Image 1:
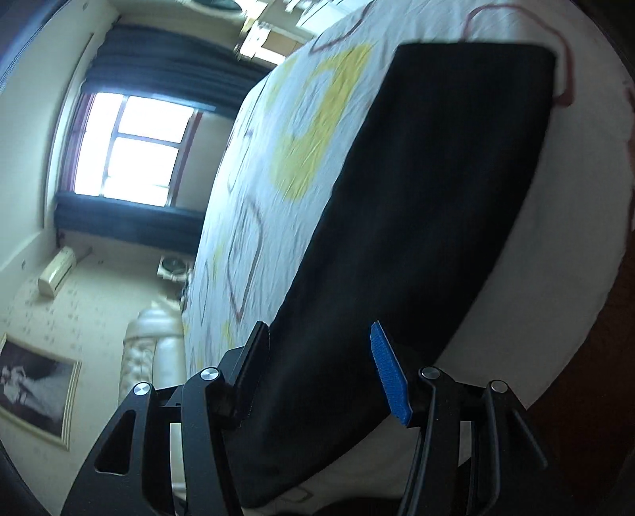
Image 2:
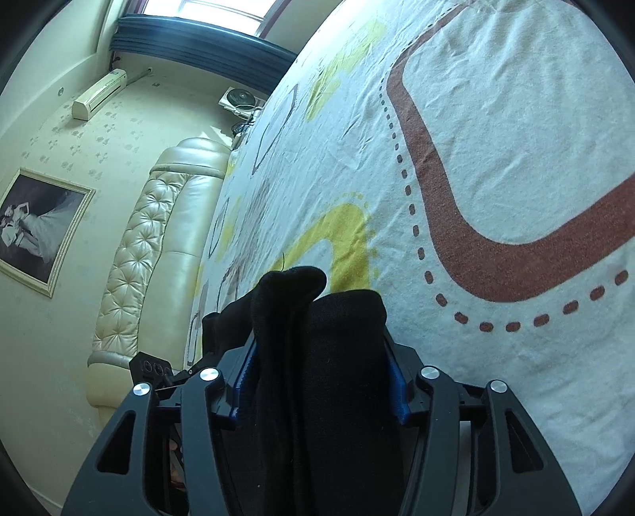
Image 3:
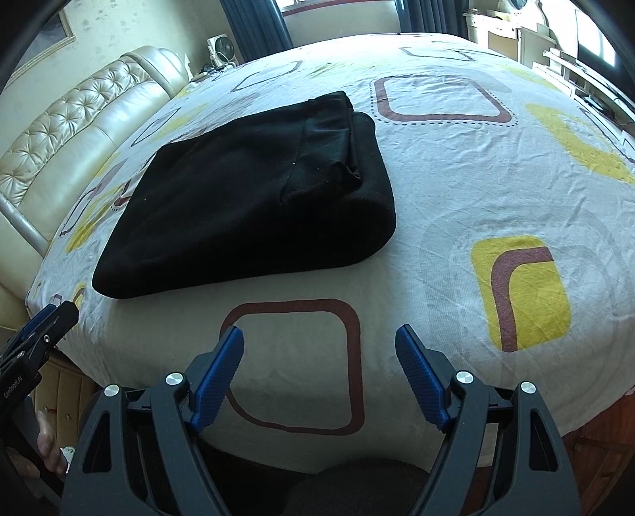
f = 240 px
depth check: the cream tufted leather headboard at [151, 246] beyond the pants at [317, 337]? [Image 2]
yes
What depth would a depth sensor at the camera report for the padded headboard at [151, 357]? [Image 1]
1.39 meters
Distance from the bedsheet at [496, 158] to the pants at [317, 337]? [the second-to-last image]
0.10 meters
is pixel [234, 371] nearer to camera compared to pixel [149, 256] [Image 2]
yes
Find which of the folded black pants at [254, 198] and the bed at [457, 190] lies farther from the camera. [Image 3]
the bed
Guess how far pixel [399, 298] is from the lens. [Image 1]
0.14 meters
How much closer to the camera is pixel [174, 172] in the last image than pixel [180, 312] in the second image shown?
0.78 meters
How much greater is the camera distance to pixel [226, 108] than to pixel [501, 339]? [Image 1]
2.11 meters
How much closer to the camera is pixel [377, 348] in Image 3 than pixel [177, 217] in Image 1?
2.44 meters
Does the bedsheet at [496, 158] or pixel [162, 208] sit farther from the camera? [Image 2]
pixel [162, 208]
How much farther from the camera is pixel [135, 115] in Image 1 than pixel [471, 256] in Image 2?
1.82 meters
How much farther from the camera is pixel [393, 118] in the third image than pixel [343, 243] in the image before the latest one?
0.09 meters
